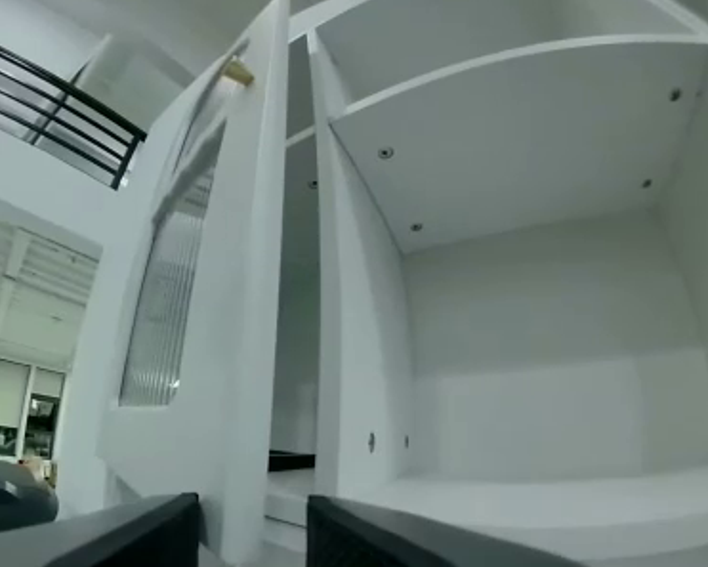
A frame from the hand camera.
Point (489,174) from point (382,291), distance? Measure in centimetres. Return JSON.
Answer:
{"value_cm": 17.9}
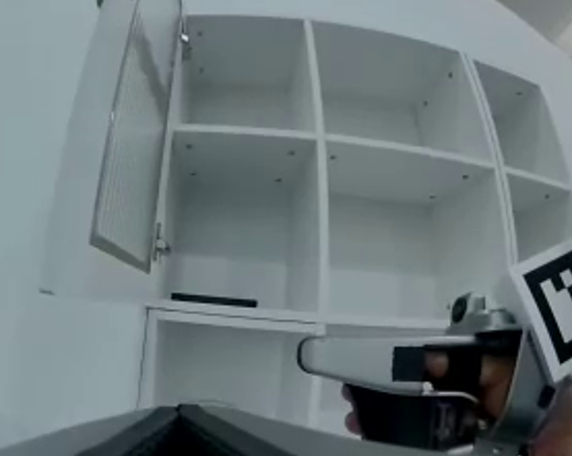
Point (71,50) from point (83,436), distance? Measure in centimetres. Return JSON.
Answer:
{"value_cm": 114.7}
